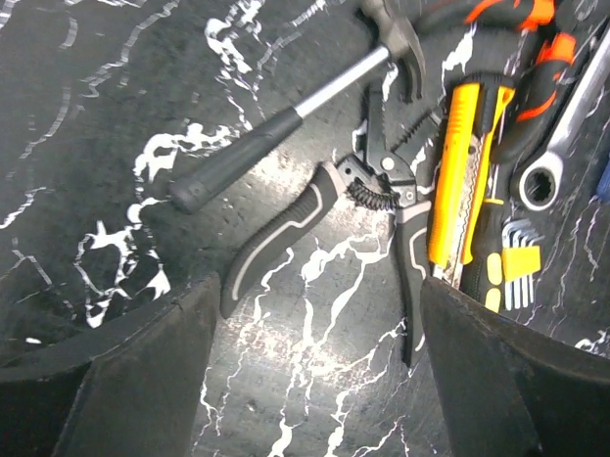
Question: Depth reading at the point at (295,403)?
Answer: 10.0 in

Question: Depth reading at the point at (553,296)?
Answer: 11.5 in

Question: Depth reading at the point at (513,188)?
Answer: 10.7 in

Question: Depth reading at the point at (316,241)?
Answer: 9.9 in

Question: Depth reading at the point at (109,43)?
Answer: 8.6 in

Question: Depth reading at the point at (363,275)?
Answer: 10.2 in

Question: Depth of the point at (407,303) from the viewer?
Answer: 10.3 in

